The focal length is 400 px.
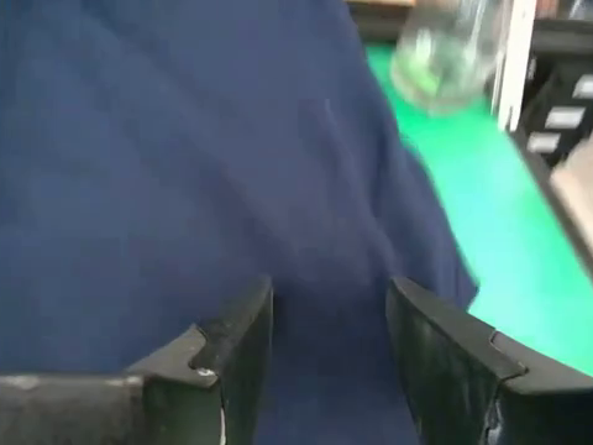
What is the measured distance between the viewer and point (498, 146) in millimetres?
351

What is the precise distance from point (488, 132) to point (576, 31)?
0.22m

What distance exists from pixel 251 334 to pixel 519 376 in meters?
0.04

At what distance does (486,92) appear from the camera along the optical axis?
38.4 centimetres

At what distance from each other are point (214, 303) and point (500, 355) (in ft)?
0.32

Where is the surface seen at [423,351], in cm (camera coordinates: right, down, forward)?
(2.5, 2.6, 8.0)

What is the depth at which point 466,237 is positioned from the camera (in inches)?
11.30

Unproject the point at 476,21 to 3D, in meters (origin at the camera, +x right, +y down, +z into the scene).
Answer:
(0.140, -0.157, 0.317)

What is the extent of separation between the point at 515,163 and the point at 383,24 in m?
0.19

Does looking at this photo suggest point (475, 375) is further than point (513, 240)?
No

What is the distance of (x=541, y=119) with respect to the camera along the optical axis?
49.8 cm

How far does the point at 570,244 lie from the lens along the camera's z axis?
0.30 metres

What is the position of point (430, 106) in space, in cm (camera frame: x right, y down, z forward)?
(11.7, -10.1, 35.5)

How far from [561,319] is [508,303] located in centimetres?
3.5

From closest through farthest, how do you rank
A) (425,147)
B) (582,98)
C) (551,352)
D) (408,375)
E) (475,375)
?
(475,375) → (408,375) → (551,352) → (425,147) → (582,98)

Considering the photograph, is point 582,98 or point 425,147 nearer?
point 425,147

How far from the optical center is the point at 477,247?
0.930 feet

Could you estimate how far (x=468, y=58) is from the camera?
34.0cm

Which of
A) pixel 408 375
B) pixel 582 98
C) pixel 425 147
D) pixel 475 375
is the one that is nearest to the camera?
pixel 475 375

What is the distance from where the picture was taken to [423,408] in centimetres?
8.2

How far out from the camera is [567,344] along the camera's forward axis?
9.87 inches

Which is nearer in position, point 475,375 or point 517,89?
point 475,375

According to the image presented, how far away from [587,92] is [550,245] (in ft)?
0.94
